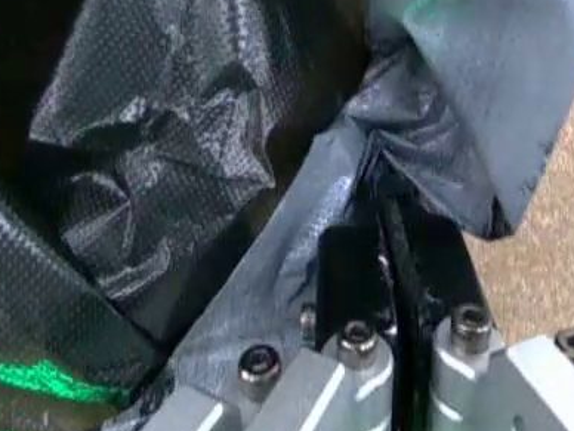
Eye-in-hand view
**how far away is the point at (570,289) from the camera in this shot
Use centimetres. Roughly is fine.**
37 centimeters

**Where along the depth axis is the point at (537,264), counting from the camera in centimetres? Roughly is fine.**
38 centimeters

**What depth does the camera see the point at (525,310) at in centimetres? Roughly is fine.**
36 centimeters

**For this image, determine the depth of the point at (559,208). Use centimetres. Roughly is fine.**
39 centimeters

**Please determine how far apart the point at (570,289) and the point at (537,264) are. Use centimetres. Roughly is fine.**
3 centimeters

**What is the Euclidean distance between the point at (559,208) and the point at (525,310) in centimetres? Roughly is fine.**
8 centimeters

